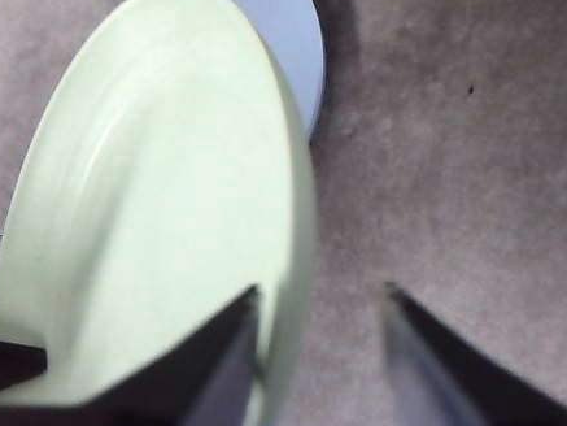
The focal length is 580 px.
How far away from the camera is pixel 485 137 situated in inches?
12.45

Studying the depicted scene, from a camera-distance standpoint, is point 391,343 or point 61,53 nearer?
point 391,343

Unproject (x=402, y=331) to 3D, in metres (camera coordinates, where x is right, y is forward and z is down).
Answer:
(0.023, 0.111, 0.023)

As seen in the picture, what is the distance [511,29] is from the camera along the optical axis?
309 millimetres

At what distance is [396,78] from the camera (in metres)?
0.350

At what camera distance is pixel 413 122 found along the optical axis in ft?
1.125

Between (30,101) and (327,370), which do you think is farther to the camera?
(30,101)

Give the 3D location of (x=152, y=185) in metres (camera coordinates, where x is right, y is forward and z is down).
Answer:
(-0.050, 0.227, -0.011)

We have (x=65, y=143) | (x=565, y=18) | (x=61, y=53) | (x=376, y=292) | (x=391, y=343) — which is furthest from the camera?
(x=61, y=53)

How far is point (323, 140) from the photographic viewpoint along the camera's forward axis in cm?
38.1

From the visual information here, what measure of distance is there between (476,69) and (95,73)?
20.1 cm

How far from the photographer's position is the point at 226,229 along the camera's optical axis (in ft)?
0.605

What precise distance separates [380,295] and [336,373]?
5.9 centimetres

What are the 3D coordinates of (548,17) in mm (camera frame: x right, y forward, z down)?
(140, 298, -104)

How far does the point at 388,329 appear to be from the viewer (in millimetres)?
123

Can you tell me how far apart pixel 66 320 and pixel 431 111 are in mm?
220

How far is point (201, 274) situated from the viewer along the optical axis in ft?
0.628

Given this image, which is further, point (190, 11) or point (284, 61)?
point (284, 61)

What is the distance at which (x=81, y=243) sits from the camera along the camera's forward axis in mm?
256

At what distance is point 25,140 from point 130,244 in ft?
1.326

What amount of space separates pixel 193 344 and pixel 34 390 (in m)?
0.180

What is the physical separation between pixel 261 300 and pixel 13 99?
1.809 ft

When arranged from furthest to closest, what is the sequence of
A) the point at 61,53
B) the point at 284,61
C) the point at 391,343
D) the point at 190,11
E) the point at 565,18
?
the point at 61,53 → the point at 284,61 → the point at 565,18 → the point at 190,11 → the point at 391,343
